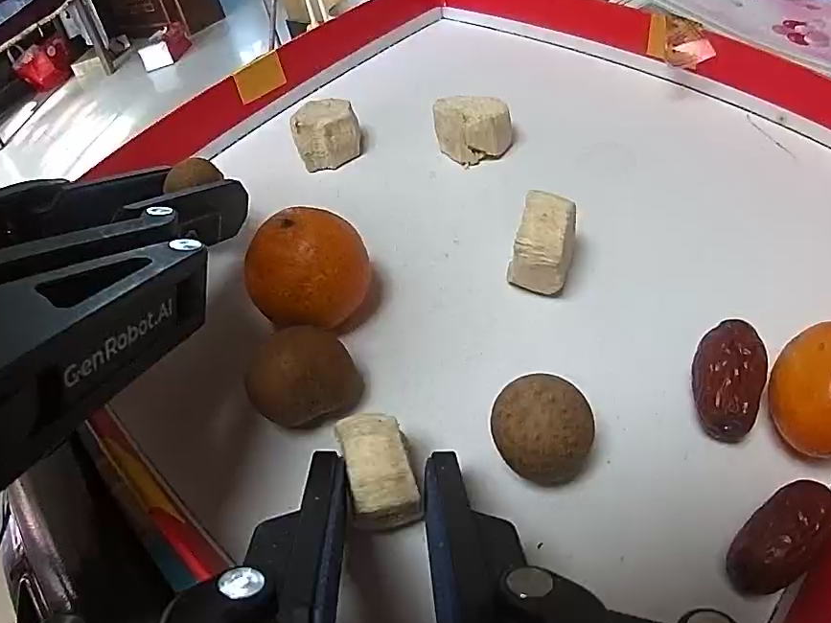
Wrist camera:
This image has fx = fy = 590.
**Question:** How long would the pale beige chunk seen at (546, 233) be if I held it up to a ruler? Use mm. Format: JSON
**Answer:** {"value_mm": 26}

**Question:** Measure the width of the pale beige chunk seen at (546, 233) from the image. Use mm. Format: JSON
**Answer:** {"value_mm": 15}

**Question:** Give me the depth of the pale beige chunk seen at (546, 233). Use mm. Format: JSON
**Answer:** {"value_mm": 146}

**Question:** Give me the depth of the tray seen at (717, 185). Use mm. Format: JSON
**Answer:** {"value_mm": 180}

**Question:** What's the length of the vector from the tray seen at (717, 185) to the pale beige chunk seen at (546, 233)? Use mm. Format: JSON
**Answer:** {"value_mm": 87}

